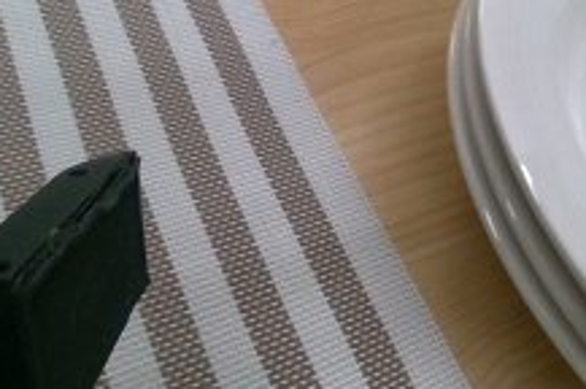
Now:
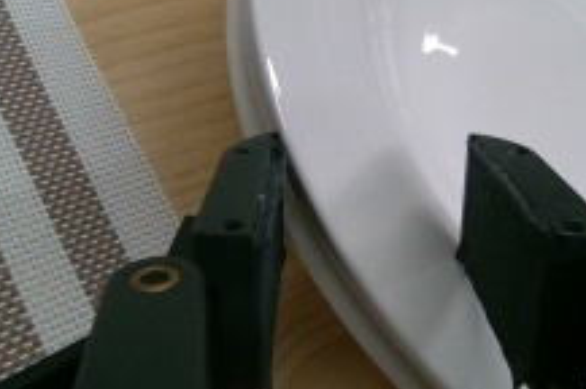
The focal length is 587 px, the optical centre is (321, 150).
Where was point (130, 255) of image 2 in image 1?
[368, 290]
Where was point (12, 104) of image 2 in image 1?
[272, 164]
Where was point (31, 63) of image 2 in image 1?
[281, 131]
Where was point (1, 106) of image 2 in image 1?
[266, 168]
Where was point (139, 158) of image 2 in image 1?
[367, 208]
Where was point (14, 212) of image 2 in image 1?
[281, 252]
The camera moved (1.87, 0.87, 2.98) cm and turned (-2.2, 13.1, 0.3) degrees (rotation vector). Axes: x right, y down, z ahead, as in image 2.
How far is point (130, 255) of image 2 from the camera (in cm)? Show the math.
Same point in image 1: (368, 290)
Lens distortion: small
With the camera's turn undone = (368, 290) rotated by (2.2, -13.1, -0.3) degrees = (234, 267)
Parallax in x = 234 − 130 = 104 px
Pixels from centre = 234 − 321 = -87 px
Depth = (focal length × move right − pixels from centre × move ahead) ÷ parallax = (587 × 1.87 − (-87) × 2.98) ÷ 104 = (1097.69 − (-259.26)) ÷ 104 = 1356.95 ÷ 104 = 13.0 cm
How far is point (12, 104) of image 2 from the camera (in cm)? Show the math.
Same point in image 1: (272, 164)
Lens distortion: small
With the camera's turn undone = (272, 164) rotated by (2.2, -13.1, -0.3) degrees = (132, 142)
Parallax in x = 132 − 12 = 120 px
Pixels from centre = 132 − 321 = -189 px
Depth = (focal length × move right − pixels from centre × move ahead) ÷ parallax = (587 × 1.87 − (-189) × 2.98) ÷ 120 = (1097.69 − (-563.22)) ÷ 120 = 1660.91 ÷ 120 = 13.8 cm
